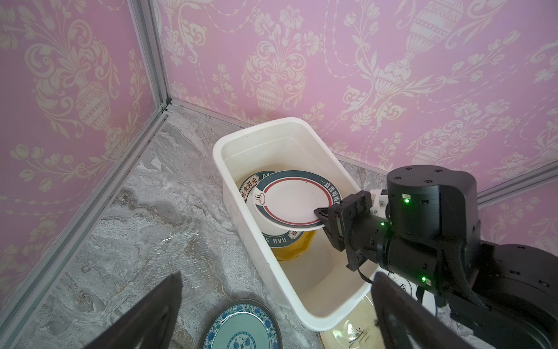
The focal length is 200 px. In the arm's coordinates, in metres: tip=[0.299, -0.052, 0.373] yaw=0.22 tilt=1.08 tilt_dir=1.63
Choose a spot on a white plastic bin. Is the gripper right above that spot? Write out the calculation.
White plastic bin: at (256, 241)
Spot straight below the gripper: (221, 306)
Error right in the picture ~ 0.028 m
Error up in the picture ~ 0.071 m
Picture right, in the arm's axes = (cos(yaw), sin(yaw)) = (cos(0.22), sin(0.22)) = (0.976, 0.218)
Picture up, in the arm's axes = (-sin(yaw), cos(yaw)) = (-0.218, 0.976)
Move = error right * picture right + error up * picture up = 0.028 * (0.976, 0.218) + 0.071 * (-0.218, 0.976) = (0.012, 0.075) m
New position = tip + move = (0.299, -0.052) + (0.012, 0.075) = (0.311, 0.023) m
Distance to move = sqrt(0.012**2 + 0.075**2) = 0.076 m
Lined up (within 0.02 m)? 0.076 >= 0.02, so no
